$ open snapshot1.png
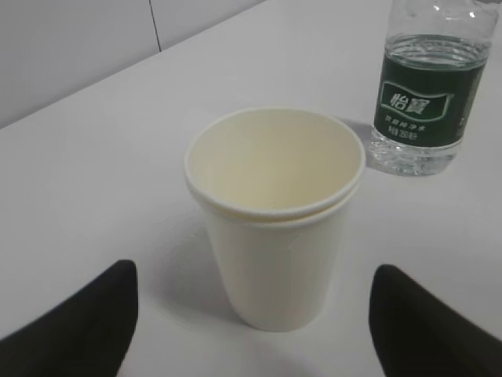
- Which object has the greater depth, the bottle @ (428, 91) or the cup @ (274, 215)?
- the bottle
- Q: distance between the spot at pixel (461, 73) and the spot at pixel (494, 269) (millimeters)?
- 113 mm
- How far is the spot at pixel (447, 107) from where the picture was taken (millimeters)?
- 243 mm
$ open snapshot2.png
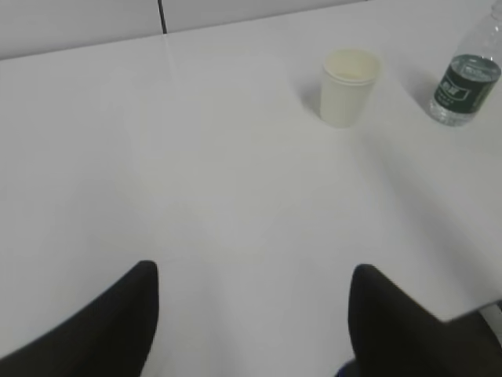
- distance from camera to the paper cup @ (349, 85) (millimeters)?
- 460 mm
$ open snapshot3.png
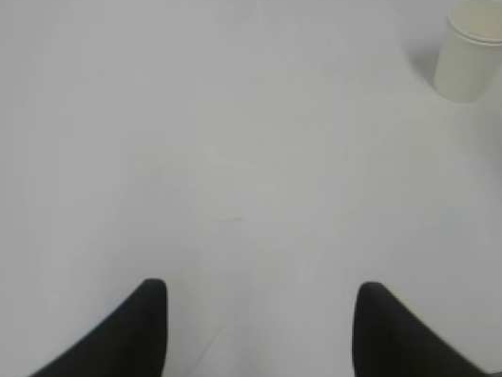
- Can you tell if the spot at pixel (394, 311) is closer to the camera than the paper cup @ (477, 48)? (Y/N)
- Y
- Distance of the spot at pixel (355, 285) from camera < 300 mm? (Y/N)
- N
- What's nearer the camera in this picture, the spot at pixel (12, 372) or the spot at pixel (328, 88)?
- the spot at pixel (12, 372)
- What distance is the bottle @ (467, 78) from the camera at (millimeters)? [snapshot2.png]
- 474 mm
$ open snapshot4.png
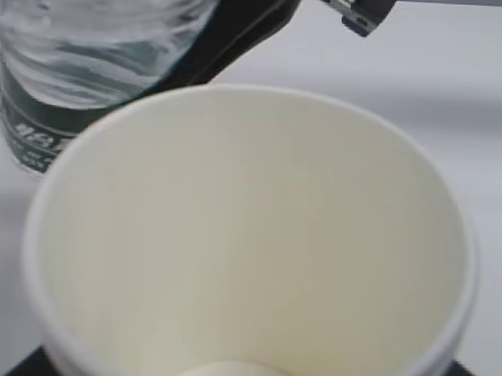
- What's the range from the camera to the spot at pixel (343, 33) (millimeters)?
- 538 mm
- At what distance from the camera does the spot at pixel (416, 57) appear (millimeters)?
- 489 mm
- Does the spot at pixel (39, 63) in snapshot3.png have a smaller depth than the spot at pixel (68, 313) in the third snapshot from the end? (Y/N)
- N
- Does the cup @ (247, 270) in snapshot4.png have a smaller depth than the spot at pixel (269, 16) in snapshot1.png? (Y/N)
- Y
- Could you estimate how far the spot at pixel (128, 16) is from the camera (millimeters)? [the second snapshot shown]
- 636 mm
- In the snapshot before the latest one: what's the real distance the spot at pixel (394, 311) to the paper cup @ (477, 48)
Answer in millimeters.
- 417 mm
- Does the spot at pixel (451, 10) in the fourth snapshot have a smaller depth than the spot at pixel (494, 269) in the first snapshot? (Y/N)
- N
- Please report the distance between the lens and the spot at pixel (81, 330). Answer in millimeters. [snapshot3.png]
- 350 mm
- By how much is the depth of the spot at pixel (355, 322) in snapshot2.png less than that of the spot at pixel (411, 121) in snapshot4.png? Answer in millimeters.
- 278 mm
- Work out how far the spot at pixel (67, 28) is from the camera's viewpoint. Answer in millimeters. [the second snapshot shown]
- 618 mm
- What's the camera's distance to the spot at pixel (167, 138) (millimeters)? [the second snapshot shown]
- 505 mm
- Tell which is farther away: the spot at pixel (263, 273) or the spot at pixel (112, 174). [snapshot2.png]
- the spot at pixel (112, 174)
